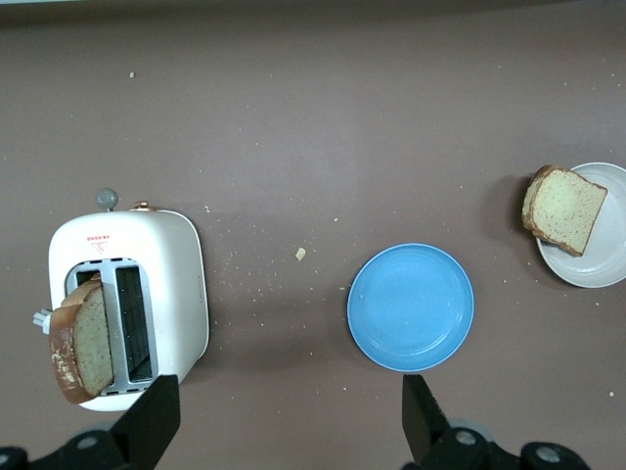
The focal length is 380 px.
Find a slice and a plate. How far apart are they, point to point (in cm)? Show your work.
Slice: pixel (561, 208), depth ≈ 56.1 cm
Plate: pixel (412, 294), depth ≈ 59.2 cm
Offset across the image ≈ 25.4 cm
Depth offset = 59.2 - 56.1 = 3.1 cm
Straight-line distance = sqrt(offset across the image^2 + depth offset^2) = sqrt(25.4^2 + 3.1^2) = 25.6 cm
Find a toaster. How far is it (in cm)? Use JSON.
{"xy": [144, 252], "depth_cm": 40.9}
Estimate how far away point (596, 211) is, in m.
0.58
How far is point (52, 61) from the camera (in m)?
0.54
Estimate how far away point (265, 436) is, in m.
0.59
